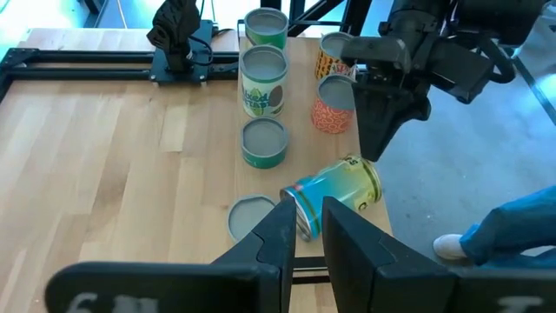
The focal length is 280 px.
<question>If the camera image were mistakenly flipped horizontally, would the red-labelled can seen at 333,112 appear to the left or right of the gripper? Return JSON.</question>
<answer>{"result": "left"}</answer>
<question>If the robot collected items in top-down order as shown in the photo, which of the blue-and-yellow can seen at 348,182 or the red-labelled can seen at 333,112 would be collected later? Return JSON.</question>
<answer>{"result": "the blue-and-yellow can"}</answer>
